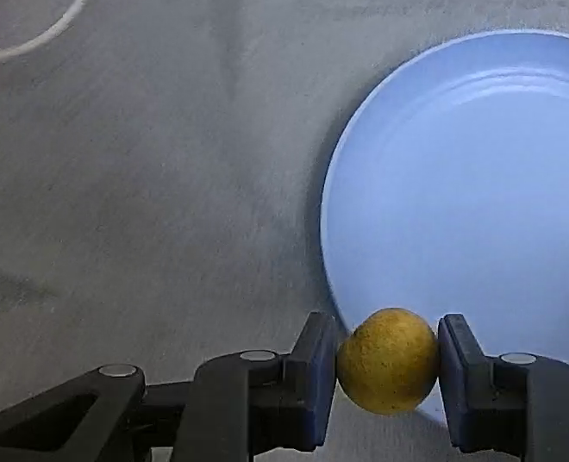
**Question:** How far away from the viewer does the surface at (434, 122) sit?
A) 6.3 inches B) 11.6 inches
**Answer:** B

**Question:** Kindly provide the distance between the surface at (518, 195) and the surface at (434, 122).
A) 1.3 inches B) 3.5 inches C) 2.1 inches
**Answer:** C

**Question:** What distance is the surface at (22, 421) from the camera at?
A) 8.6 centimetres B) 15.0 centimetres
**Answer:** A

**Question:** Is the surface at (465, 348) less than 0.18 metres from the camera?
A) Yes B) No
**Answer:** A

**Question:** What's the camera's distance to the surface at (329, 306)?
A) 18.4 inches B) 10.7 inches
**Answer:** B

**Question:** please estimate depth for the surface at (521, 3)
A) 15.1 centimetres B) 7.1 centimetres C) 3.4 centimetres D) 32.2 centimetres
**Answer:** D

